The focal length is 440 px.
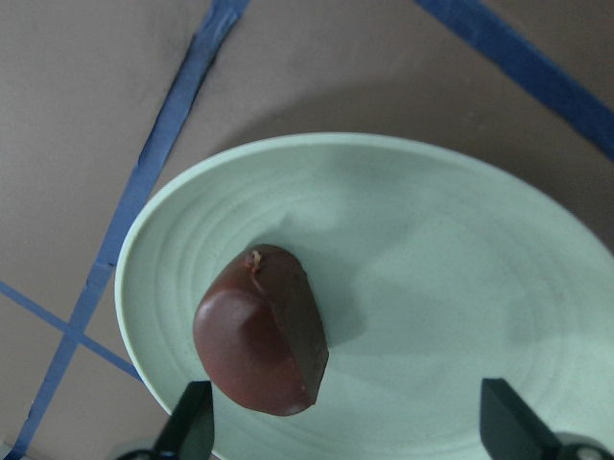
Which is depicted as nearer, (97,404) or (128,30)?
(128,30)

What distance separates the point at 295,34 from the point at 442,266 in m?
0.095

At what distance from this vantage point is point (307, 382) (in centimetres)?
16.5

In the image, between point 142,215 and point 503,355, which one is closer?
point 142,215

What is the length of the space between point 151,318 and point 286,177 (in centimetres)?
9.4

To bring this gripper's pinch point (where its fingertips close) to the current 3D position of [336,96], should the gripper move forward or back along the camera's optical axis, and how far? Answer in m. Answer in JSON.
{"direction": "back", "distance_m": 0.018}

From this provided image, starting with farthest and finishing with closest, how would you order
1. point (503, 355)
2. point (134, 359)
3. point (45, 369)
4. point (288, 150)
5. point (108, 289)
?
point (45, 369), point (108, 289), point (134, 359), point (503, 355), point (288, 150)

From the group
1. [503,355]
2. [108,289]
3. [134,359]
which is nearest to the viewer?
[503,355]

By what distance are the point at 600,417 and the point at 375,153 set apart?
129 millimetres

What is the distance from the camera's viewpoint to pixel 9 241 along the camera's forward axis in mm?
221

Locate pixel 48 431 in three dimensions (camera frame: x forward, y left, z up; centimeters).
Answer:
(31.8, 19.0, -14.6)

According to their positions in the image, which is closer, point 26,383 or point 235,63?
point 235,63

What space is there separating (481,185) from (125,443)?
288mm

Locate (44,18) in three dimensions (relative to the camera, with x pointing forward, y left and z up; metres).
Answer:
(0.154, 0.093, 0.074)

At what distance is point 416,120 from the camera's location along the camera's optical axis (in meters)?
0.140

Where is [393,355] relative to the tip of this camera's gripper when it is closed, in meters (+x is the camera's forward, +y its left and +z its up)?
(0.031, -0.024, 0.004)

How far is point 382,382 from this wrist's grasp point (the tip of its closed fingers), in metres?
0.048

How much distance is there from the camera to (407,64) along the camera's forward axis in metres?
0.132

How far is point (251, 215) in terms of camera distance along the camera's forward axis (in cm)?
17.1

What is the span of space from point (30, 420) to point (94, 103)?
0.264 meters

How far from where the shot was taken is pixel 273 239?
0.175 meters

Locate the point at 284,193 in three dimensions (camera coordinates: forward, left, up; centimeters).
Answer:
(16.1, 1.0, 1.3)

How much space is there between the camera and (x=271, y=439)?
0.232 meters

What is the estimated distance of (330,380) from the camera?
8.24 inches

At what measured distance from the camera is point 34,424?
0.317 metres

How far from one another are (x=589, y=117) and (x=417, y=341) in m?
0.104

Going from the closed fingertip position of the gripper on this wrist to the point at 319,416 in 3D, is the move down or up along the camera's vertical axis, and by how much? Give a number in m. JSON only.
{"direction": "down", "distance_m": 0.036}
